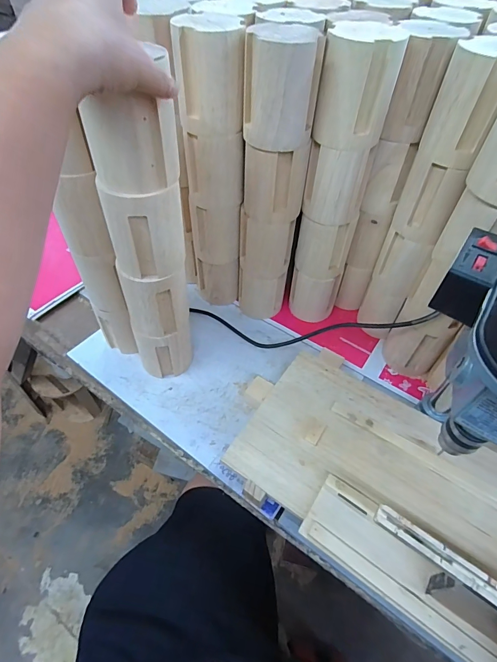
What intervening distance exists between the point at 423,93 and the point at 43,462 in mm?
1319

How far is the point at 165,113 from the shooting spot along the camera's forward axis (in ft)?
1.00

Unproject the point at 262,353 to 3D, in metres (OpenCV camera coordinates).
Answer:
(0.023, 0.037, 0.598)

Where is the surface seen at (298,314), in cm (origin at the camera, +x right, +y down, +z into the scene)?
(8.9, -2.9, 63.7)

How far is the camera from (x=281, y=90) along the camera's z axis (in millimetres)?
363

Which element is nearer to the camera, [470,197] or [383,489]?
[470,197]

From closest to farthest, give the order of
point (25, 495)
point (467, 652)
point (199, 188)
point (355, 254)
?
point (467, 652)
point (199, 188)
point (355, 254)
point (25, 495)

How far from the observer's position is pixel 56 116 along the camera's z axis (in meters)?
0.20

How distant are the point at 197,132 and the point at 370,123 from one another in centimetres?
19.8

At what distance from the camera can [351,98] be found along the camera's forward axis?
1.223ft

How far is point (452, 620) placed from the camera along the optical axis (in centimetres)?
35.0

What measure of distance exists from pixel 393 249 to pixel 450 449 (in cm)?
28.4

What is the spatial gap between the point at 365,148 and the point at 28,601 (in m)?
1.26

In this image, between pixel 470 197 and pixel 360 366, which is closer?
pixel 470 197

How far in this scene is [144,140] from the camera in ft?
1.02

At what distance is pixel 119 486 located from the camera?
1104 mm

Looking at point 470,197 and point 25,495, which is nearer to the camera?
point 470,197

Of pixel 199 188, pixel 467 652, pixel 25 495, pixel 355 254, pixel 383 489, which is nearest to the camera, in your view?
pixel 467 652

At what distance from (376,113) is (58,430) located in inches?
50.31

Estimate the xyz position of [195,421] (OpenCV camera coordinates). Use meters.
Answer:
(-0.076, 0.130, 0.513)

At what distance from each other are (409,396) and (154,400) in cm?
38.3

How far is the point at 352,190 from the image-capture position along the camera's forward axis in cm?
44.9

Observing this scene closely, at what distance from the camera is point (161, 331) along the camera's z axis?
18.80 inches
